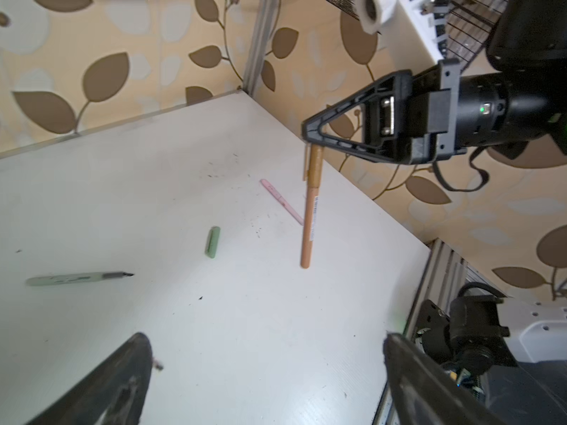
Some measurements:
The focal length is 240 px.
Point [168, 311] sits 34 cm from the camera.
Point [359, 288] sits 48 cm from the camera.
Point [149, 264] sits 36 cm from the camera.
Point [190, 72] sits 59 cm from the camera.
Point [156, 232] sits 40 cm from the camera.
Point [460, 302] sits 40 cm from the camera.
